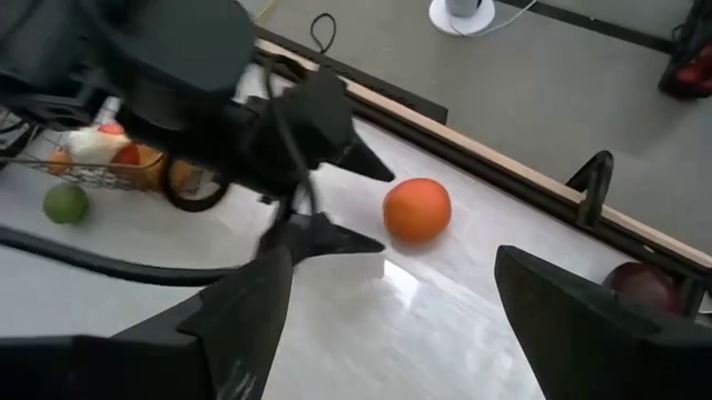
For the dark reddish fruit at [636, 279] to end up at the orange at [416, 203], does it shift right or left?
Left.

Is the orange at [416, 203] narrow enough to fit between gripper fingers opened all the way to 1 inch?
No.

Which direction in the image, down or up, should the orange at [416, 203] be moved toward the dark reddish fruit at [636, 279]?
Down.

